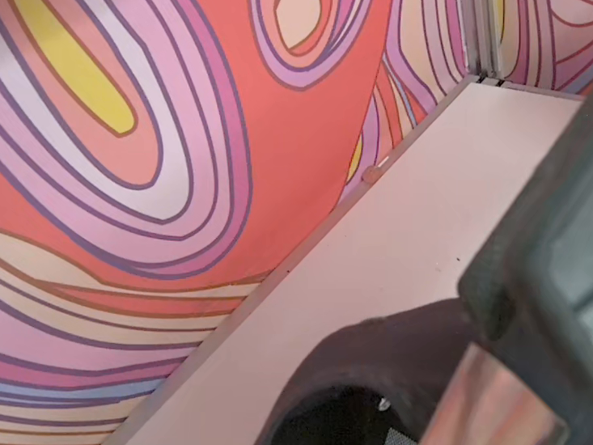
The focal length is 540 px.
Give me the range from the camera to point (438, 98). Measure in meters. 0.707 m
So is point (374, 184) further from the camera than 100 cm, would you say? No
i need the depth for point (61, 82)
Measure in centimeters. 42.4 cm
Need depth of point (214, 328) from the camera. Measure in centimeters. 55.2 cm
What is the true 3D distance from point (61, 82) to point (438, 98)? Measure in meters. 0.452 m
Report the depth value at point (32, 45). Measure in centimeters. 40.9 cm
